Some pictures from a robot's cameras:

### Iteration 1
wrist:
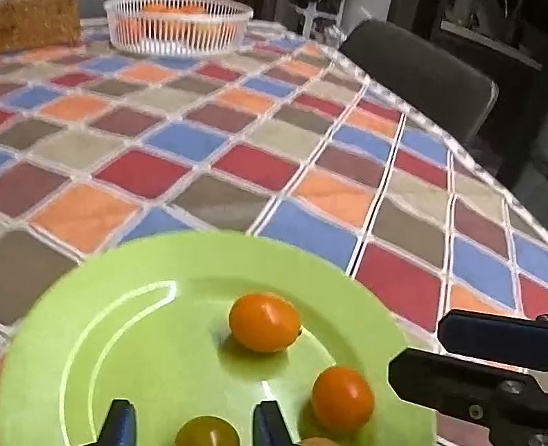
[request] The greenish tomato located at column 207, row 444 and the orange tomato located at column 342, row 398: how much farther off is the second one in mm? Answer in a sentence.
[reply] The orange tomato located at column 342, row 398 is 31 mm farther back.

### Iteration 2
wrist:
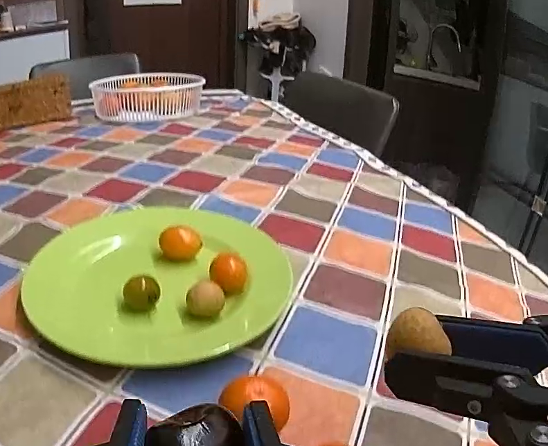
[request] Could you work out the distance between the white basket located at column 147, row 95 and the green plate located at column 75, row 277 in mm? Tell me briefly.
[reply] 612 mm or so.
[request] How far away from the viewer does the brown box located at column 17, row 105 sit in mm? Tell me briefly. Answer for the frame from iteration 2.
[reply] Somewhere near 806 mm.
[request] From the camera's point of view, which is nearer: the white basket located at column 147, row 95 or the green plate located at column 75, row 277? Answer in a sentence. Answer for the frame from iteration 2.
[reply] The green plate is closest.
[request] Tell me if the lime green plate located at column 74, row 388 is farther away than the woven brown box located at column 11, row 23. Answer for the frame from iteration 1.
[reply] No
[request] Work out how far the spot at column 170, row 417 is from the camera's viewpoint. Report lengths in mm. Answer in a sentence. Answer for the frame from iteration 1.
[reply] I'd estimate 182 mm.
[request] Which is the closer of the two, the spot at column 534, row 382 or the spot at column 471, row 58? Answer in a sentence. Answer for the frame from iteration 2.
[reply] The closer one is the spot at column 534, row 382.
